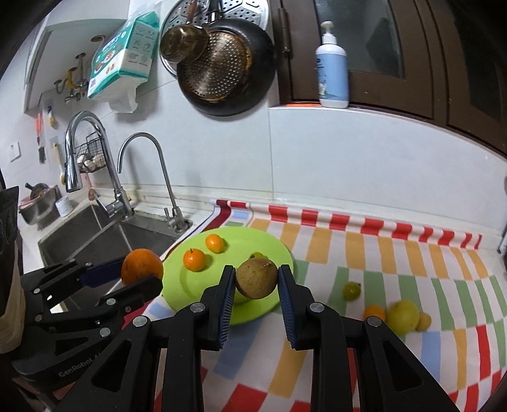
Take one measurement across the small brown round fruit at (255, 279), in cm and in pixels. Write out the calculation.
Real span ≈ 2.6 cm
Edge pixels: (255, 299), (257, 257)
Apparent span = √((257 - 255)² + (299 - 257)²) = 42 px
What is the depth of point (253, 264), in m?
0.113
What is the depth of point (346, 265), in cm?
30.7
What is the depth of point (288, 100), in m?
0.373
